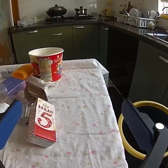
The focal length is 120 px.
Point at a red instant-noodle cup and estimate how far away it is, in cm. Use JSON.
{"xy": [46, 64], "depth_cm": 39.0}
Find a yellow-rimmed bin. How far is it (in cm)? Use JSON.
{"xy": [163, 116], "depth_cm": 31.7}
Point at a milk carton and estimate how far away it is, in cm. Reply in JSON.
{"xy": [42, 124], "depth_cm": 22.4}
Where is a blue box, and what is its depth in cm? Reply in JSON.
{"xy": [13, 85], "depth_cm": 34.6}
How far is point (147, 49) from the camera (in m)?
0.74
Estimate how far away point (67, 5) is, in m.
1.89
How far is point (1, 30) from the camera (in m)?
1.21
